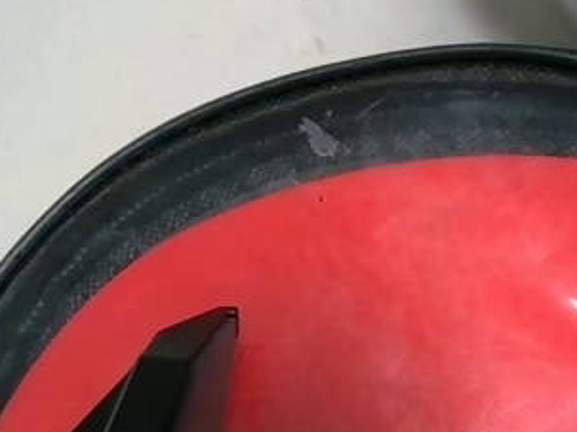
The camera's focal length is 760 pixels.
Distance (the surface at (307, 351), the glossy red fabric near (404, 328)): 1.7 cm
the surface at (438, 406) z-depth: 12.0 cm
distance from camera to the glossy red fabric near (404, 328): 12.7 cm
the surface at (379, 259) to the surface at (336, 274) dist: 0.8 cm
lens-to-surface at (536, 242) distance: 13.0 cm
